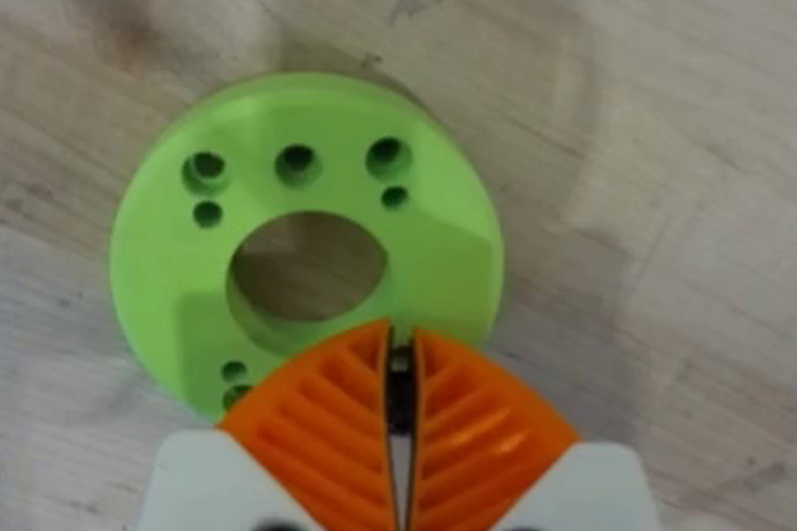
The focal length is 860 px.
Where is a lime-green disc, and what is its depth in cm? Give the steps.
Pixel: (305, 141)
Opposite edges: (113, 283), (478, 179)
Span in pixels = √((478 − 113)² + (283 − 179)²) = 380 px
Actual span ≈ 8.3 cm
Depth = focal length × actual span / span in pixels = 860 × 8.3 / 380 = 18.8 cm
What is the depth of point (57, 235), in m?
0.203
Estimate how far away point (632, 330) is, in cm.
23.2
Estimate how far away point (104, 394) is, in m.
0.225
